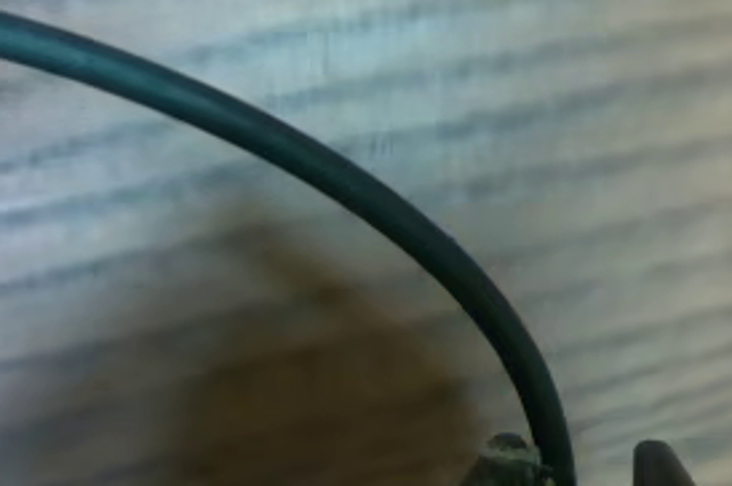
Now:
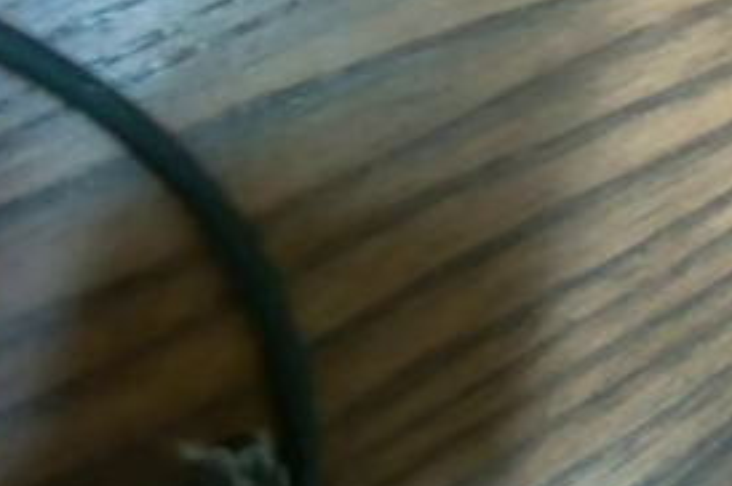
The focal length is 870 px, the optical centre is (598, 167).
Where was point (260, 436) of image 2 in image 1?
on the gripper
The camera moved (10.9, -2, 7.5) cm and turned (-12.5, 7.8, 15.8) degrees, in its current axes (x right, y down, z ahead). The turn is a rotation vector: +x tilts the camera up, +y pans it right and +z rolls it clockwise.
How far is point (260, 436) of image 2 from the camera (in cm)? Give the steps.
Same point in image 1: it moves with the camera, so can't triangulate
Depth by eye: about 9.9 cm
